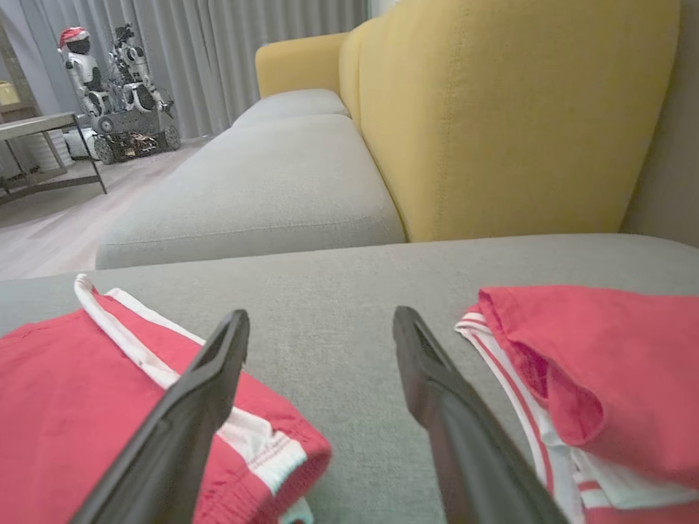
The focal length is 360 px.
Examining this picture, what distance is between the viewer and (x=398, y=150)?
0.693 m

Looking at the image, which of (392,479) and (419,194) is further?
(419,194)

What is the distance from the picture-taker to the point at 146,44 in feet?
10.318

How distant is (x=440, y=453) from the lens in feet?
0.240

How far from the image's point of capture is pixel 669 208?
50.6 centimetres

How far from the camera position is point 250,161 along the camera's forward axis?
2.693 feet

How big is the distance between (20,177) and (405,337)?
3.268m

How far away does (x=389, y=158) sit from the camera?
2.583ft

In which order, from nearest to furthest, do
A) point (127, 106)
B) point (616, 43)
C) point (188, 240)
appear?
point (616, 43) → point (188, 240) → point (127, 106)

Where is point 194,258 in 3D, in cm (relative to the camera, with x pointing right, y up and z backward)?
(-26.2, 0.6, -58.8)

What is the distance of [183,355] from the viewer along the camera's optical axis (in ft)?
0.736

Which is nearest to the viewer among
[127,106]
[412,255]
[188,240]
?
[412,255]

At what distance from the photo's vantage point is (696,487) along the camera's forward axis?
141 millimetres

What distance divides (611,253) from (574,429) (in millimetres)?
300

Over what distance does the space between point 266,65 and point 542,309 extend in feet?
9.509

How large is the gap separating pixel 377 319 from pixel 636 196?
0.495 meters

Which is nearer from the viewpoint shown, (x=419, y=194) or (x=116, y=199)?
(x=419, y=194)

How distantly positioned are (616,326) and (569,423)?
8.6 centimetres

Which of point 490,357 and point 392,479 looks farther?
point 490,357

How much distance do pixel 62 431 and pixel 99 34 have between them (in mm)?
4129

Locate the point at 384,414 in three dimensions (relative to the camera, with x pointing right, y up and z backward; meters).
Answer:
(0.020, -0.090, -0.207)

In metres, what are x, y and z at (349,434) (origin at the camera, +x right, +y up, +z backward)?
(0.000, -0.098, -0.196)

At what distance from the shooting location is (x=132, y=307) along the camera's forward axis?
30.0cm
